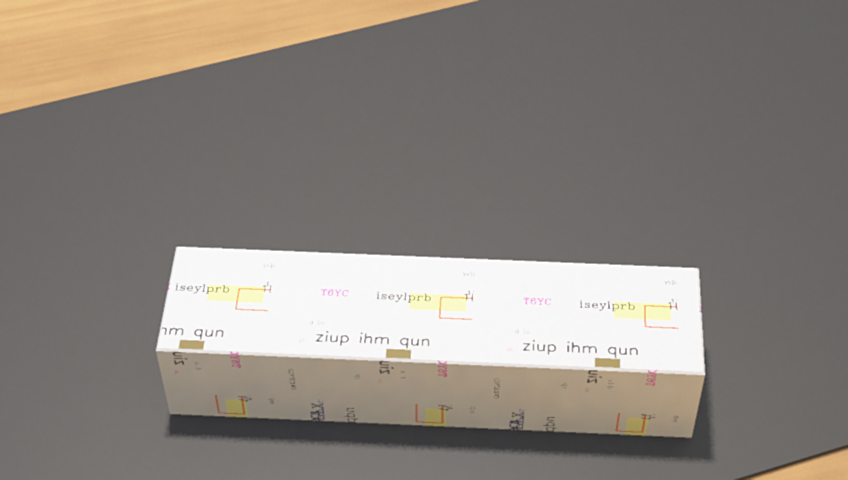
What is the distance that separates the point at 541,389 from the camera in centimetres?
57.6

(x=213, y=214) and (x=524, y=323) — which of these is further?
(x=213, y=214)

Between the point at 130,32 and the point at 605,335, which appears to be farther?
the point at 130,32

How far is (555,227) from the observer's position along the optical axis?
0.657 meters

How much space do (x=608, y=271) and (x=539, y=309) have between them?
3.0 cm

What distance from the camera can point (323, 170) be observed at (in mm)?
677

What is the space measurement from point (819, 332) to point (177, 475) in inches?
9.51

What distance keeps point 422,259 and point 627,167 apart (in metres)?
0.122

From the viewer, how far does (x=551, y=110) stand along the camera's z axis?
0.698 m

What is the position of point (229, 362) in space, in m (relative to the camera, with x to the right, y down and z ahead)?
(-0.067, 0.042, 0.575)

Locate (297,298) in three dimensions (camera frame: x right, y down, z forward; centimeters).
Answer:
(-4.4, 2.0, 58.5)

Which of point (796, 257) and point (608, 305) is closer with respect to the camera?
point (608, 305)

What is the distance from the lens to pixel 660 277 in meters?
0.590

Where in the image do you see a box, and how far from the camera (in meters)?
(433, 341), 0.573 meters

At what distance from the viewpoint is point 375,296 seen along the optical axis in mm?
585

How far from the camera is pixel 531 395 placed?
22.81 inches

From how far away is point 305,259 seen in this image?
59.6 centimetres

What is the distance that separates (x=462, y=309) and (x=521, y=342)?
25 millimetres
